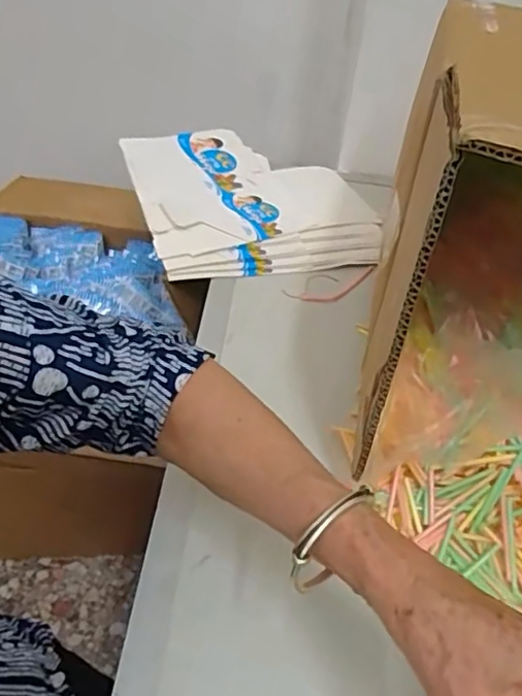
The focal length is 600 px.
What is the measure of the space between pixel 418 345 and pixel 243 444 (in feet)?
0.701

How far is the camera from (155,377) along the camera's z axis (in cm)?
35.0

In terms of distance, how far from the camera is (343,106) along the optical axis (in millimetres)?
1048

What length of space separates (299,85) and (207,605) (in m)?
0.920

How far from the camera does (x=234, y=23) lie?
1053 millimetres

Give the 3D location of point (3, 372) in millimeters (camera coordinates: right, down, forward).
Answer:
(-120, 12, 290)

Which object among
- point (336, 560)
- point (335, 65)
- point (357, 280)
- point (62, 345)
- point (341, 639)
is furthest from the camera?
point (335, 65)

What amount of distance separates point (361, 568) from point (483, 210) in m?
0.375

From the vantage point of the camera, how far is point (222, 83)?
3.670 ft

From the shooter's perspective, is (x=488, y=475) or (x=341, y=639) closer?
(x=341, y=639)

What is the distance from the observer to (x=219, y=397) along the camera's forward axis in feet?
1.114

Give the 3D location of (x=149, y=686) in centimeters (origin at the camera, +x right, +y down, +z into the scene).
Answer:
(-6.6, 20.1, 35.7)

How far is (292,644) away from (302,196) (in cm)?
53.4

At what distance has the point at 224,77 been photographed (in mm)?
1112

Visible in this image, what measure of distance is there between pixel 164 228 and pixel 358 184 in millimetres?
295

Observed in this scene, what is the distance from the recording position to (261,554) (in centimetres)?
41.3

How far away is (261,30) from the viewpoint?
103.6 centimetres

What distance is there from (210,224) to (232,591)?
1.360ft

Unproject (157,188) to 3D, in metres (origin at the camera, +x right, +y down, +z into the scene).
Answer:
(-0.120, -0.186, 0.719)

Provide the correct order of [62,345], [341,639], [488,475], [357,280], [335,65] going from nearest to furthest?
[62,345] → [341,639] → [488,475] → [357,280] → [335,65]

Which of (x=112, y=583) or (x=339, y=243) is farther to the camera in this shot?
(x=112, y=583)

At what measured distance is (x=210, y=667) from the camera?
0.366 meters

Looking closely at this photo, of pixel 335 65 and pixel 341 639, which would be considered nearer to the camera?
pixel 341 639
